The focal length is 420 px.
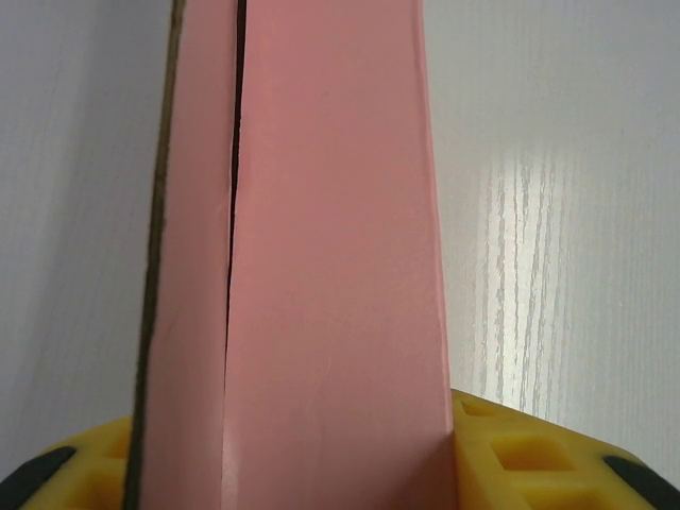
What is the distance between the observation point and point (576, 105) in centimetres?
19.4

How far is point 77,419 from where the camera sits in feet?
0.57

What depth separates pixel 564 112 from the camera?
193 mm

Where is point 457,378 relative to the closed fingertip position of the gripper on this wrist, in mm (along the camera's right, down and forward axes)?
(49, 18, 84)

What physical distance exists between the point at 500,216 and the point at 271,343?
0.15 m

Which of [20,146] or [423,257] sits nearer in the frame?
[423,257]

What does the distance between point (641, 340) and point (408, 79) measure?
169 mm

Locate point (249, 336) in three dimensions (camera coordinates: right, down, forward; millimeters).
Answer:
(-15, 14, 72)

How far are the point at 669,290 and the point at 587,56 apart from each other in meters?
0.12

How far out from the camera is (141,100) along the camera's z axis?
194 mm

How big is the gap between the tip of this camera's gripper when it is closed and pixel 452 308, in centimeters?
10.0

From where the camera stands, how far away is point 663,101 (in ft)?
0.64

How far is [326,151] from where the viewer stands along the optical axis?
0.08 m

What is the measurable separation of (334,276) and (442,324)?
21 mm

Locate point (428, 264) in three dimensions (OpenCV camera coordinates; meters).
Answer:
(0.017, 0.002, 0.076)

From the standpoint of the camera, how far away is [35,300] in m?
0.18

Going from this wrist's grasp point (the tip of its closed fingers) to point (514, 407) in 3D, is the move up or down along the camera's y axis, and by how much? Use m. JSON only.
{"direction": "down", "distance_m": 0.030}

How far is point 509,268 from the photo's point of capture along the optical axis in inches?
7.19

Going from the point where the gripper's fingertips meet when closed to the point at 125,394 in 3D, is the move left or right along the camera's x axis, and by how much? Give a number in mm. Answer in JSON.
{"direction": "left", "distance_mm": 91}

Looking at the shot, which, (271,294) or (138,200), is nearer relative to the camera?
(271,294)

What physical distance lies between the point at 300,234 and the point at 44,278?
0.16 metres

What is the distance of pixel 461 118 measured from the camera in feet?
0.63

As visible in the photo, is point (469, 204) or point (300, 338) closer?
point (300, 338)

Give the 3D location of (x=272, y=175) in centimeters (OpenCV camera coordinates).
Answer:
(-1.2, -1.5, 7.8)
